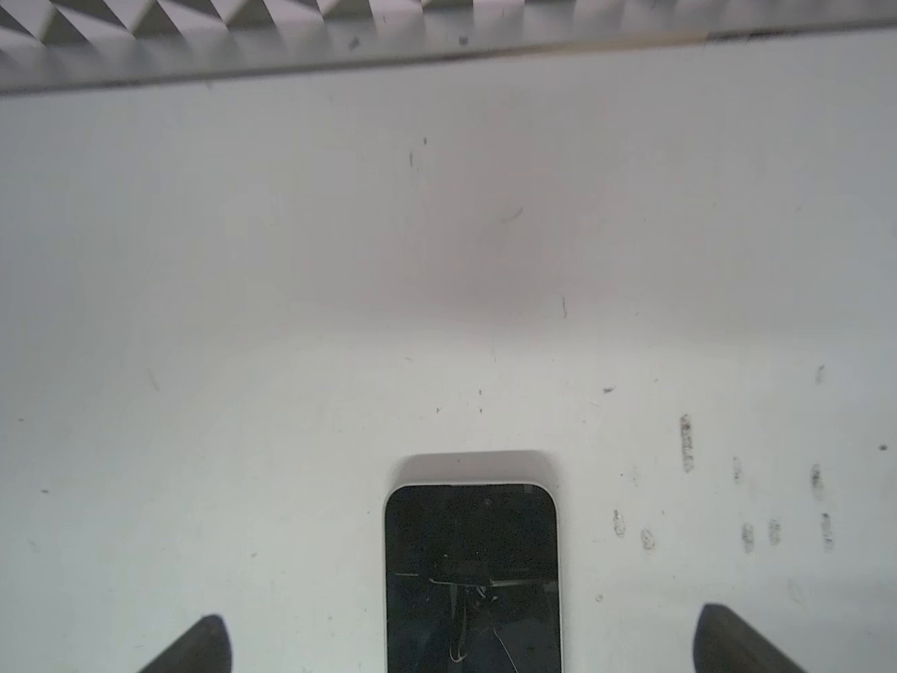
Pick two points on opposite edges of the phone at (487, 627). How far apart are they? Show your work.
Real size ≈ 7.0 cm
Opposite edges: (386, 630), (560, 626)
Size in the image = √((560 − 386)² + (630 − 626)²) = 174 px
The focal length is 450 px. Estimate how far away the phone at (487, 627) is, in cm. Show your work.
Distance from the camera = focal length × real size ÷ size in the image = 450 × 7.0 ÷ 174 = 18.1 cm
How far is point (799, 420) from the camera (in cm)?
18.6
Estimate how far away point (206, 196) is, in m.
0.212
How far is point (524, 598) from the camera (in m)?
0.184
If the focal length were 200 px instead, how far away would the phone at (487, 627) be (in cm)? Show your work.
Distance from the camera = focal length × real size ÷ size in the image = 200 × 7.0 ÷ 174 = 8.0 cm
